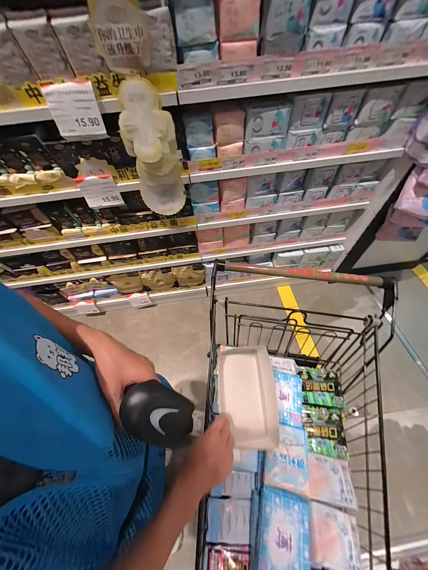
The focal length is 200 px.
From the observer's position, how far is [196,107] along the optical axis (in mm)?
667

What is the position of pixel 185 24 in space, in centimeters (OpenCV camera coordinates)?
(-7.3, -67.0, 51.8)

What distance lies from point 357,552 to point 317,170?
1182mm

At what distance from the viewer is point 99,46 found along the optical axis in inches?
20.26

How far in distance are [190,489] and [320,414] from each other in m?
0.40

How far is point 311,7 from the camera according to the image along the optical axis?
0.51m

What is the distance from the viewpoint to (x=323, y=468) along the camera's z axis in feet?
1.58

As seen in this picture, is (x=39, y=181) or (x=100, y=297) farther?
(x=100, y=297)

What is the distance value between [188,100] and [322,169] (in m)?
0.63

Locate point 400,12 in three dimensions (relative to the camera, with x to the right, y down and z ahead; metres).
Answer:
(0.517, -0.754, 0.558)

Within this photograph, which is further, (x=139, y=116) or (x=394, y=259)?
(x=394, y=259)

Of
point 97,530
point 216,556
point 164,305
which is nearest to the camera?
point 97,530

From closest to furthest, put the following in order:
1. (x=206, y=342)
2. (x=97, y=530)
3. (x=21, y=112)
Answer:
1. (x=97, y=530)
2. (x=21, y=112)
3. (x=206, y=342)

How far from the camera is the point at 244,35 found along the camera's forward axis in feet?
1.74

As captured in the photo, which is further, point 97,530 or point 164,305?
point 164,305

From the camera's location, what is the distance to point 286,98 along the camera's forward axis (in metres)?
0.68

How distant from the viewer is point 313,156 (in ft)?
2.78

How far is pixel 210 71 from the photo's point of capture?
58.4cm

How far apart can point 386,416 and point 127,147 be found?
71.07 inches

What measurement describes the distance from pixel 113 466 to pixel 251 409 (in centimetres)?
31.3

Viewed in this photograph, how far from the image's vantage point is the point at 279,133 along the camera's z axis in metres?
0.76

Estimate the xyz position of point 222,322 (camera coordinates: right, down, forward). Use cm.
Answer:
(6.5, 27.3, 147.7)

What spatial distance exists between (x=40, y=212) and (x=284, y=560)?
136.7 cm
